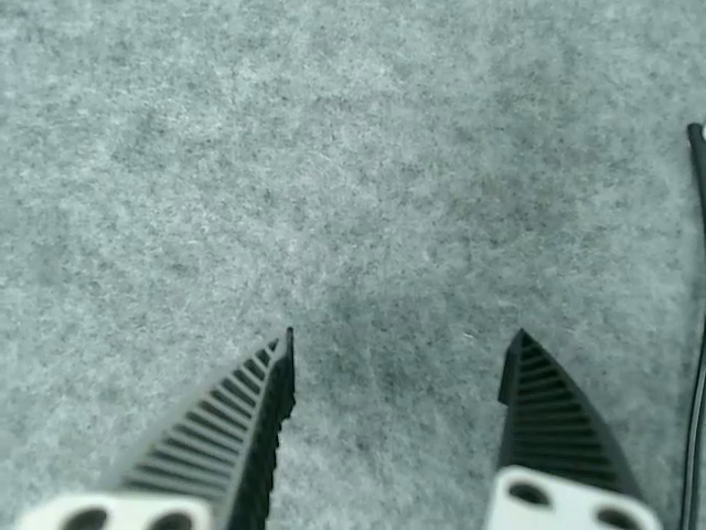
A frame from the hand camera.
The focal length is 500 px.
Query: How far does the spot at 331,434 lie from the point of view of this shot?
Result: Somewhere near 149 millimeters.
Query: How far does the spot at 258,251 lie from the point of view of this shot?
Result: Somewhere near 152 millimeters.
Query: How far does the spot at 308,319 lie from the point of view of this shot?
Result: Somewhere near 151 millimeters.
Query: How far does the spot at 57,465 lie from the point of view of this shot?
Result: Somewhere near 143 millimeters.
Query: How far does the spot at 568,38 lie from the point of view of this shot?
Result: Somewhere near 166 millimeters.
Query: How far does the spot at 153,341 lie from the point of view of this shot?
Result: Somewhere near 148 millimeters.
